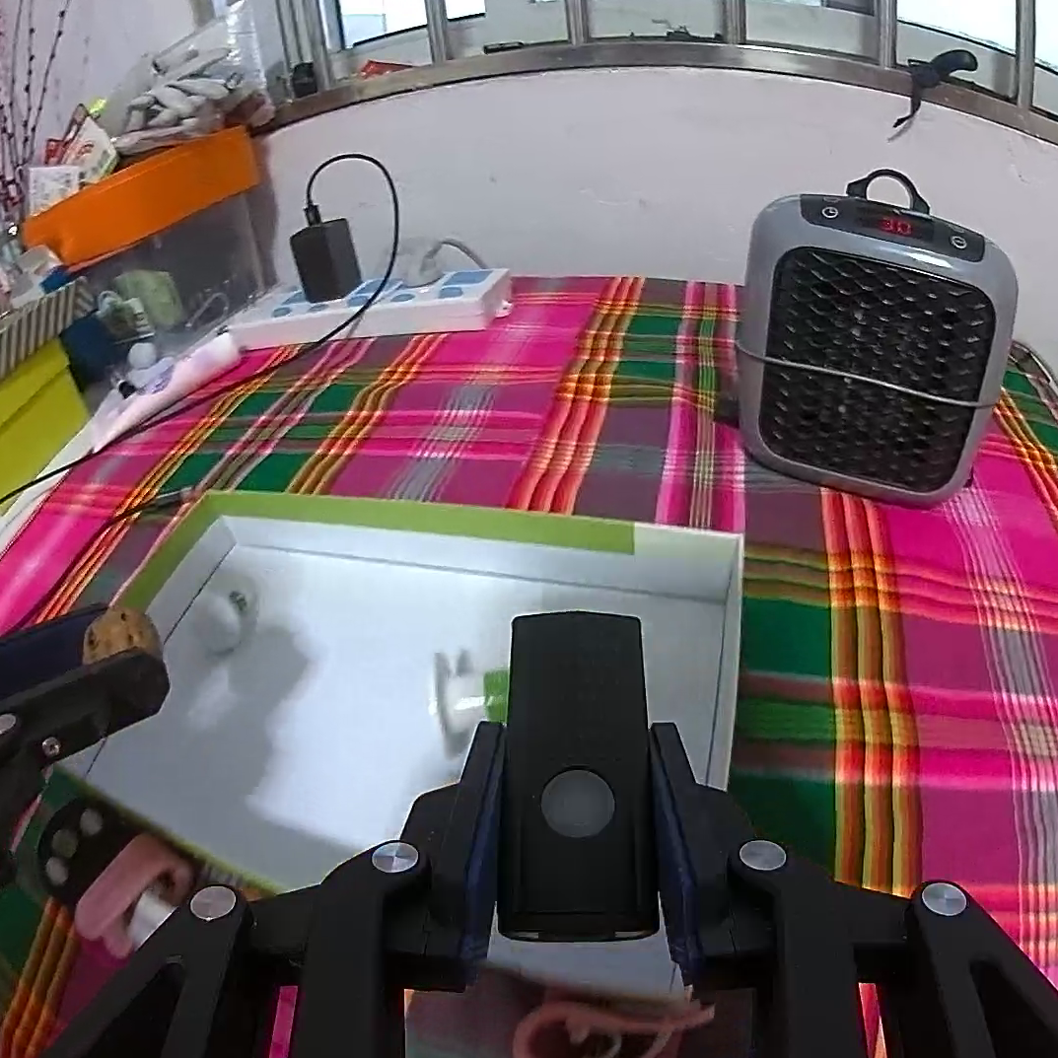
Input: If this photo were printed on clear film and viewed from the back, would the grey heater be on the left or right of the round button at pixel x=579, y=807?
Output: left
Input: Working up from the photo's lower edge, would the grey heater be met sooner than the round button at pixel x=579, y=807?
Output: no
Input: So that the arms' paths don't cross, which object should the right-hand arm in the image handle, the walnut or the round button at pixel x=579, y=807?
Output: the round button
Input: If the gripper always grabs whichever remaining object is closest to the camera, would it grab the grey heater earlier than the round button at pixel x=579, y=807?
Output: no
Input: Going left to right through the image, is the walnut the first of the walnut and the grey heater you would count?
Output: yes
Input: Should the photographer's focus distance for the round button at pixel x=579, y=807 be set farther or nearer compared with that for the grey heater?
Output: nearer
